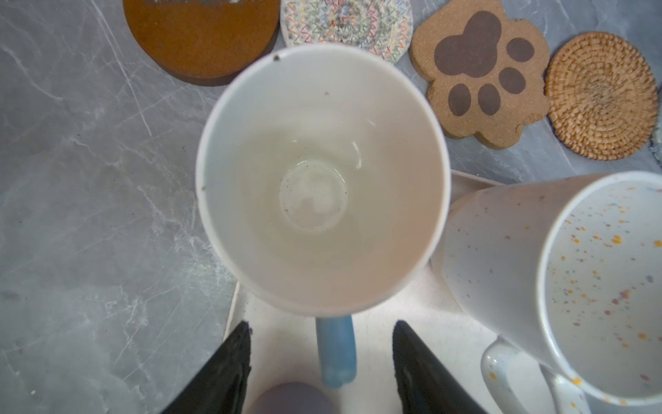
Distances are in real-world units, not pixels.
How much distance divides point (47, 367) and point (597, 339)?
340 millimetres

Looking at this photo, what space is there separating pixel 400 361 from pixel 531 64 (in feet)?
0.81

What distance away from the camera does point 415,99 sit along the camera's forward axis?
0.256ft

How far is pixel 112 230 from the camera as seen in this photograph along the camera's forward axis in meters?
0.17

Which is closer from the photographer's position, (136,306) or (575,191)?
(575,191)

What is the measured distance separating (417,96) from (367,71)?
0.02 metres

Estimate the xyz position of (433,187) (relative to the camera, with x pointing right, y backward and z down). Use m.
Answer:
(0.039, -0.081, -0.005)

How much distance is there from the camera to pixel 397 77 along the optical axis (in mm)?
77

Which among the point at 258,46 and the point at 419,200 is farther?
the point at 258,46

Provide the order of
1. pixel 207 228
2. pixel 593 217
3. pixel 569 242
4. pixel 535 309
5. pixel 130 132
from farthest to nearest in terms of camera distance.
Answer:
pixel 130 132, pixel 569 242, pixel 593 217, pixel 535 309, pixel 207 228

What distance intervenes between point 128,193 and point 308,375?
0.18 m

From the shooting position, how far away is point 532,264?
0.304ft

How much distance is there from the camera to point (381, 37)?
18.4 cm

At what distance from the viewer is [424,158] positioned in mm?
84

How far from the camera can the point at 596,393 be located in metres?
0.09

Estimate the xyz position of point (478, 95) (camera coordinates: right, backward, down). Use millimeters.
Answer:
(128, -190, -82)

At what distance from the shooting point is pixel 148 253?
17.0 centimetres

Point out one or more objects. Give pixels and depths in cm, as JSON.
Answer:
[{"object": "light blue mug", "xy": [323, 179], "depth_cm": 16.4}]
